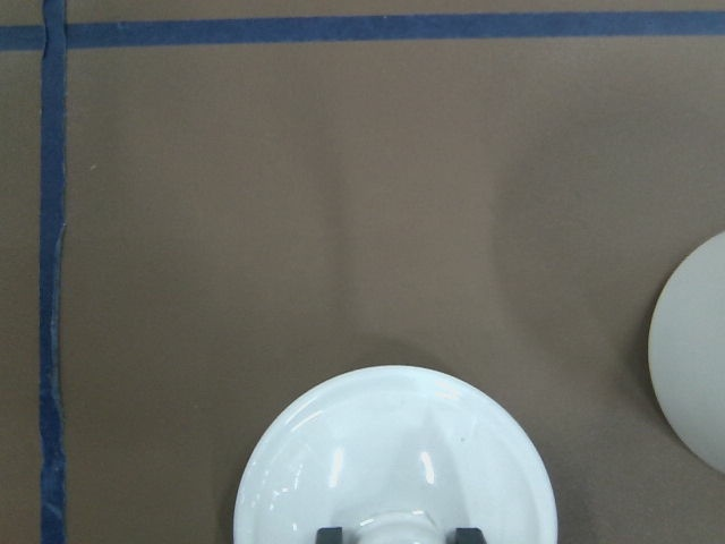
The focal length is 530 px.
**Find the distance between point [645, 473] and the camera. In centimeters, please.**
Estimated at 19.8 centimeters.

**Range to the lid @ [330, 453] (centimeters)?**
Somewhere near 17.8 centimeters.

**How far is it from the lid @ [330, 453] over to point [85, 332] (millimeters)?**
105 millimeters

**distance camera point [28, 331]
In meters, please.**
Roughly 0.199 meters.

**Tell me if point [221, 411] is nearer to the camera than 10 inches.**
yes

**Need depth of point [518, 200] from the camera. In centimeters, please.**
Approximately 20.0 centimeters.

